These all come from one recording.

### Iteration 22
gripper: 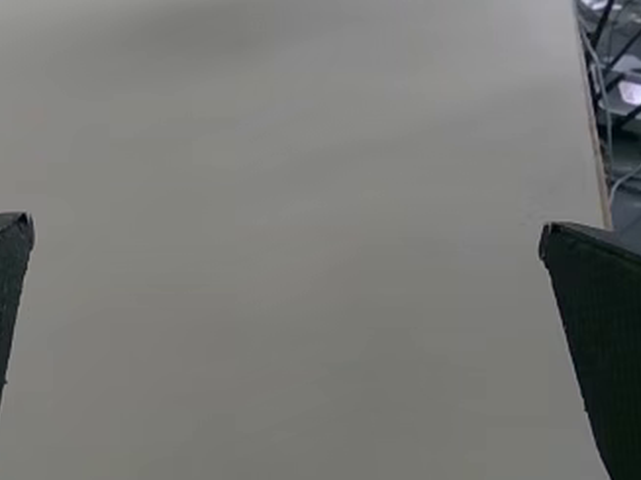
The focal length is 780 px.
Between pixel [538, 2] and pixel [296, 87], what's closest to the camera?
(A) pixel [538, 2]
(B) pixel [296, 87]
(B) pixel [296, 87]
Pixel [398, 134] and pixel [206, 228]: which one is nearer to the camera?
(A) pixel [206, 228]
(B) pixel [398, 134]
(A) pixel [206, 228]

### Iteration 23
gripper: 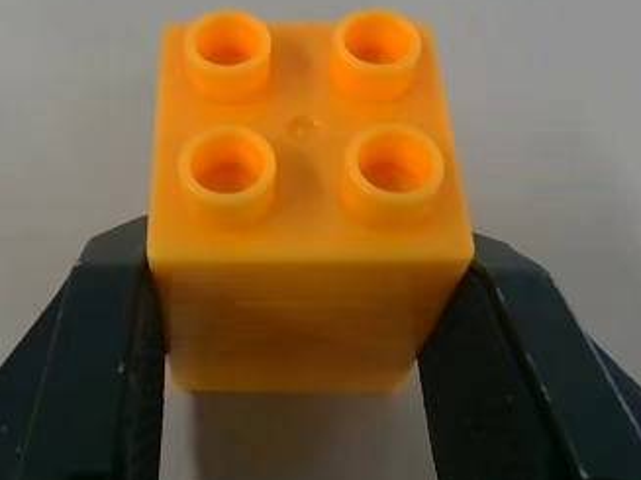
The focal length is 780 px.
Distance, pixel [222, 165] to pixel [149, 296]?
1.5cm
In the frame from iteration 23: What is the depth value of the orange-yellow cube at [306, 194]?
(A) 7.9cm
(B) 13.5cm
(A) 7.9cm
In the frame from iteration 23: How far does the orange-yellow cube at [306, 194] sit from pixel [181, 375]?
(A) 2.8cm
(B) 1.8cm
(A) 2.8cm
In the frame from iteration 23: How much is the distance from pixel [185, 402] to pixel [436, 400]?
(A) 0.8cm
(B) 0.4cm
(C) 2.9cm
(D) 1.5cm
(C) 2.9cm
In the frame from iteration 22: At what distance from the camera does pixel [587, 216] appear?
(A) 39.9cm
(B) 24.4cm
(B) 24.4cm
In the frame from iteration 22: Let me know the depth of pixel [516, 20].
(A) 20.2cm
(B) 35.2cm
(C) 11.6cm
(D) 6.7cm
(B) 35.2cm
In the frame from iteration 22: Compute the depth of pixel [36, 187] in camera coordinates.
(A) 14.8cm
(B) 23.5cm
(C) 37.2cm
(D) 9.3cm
(B) 23.5cm
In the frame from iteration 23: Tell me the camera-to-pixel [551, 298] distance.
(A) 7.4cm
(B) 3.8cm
(A) 7.4cm
